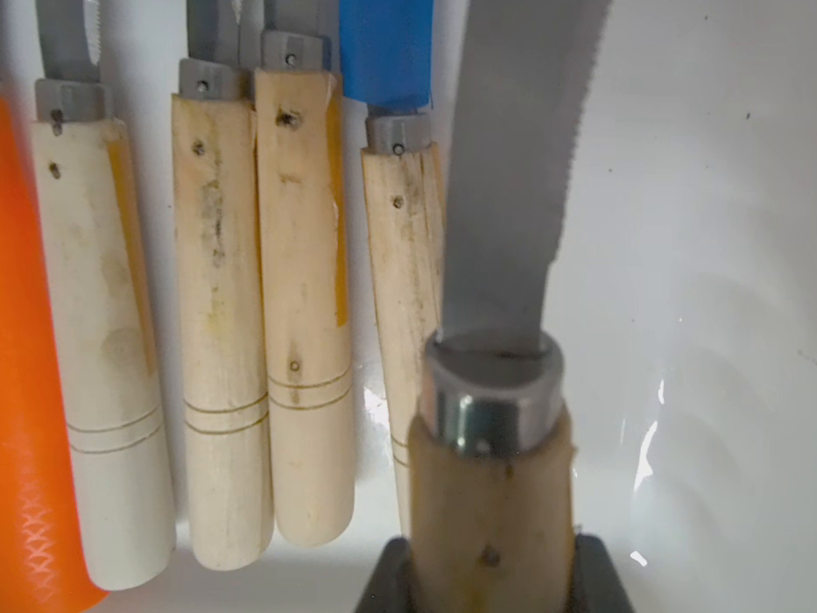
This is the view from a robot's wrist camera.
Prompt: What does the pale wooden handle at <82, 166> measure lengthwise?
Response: 0.134 m

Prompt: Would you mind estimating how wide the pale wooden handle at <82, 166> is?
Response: 0.026 m

